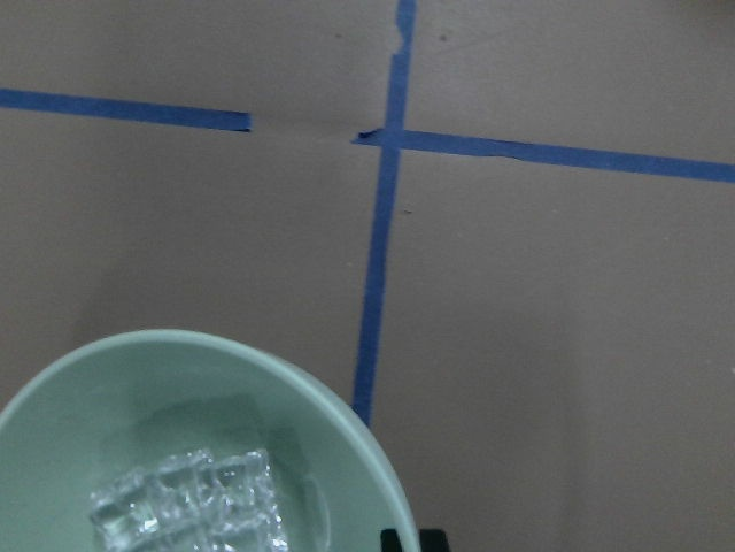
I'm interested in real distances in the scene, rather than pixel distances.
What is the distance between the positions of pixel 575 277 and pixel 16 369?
10.96 inches

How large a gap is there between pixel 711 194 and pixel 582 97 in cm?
8.5

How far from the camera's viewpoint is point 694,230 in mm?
276

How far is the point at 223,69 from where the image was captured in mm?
274

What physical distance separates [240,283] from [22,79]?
0.153 m

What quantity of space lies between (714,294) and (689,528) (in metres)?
0.116

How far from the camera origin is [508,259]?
0.886ft

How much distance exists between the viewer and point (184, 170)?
0.877 feet

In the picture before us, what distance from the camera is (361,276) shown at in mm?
266

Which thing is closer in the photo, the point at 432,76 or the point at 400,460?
the point at 400,460

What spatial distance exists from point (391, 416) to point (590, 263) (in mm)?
128

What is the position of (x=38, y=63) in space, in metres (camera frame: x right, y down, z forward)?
(-0.169, -0.107, 0.270)

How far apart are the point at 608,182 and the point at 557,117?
1.68 inches

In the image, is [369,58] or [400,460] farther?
[369,58]

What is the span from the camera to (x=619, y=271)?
272mm

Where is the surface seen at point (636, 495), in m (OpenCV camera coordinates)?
(0.131, 0.108, 0.259)

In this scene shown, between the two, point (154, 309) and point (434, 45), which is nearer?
point (154, 309)

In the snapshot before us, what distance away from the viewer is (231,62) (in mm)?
274

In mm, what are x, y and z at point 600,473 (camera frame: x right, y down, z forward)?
(113, 97, 260)

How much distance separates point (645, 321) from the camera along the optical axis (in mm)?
270

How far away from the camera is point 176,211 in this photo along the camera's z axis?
0.870ft
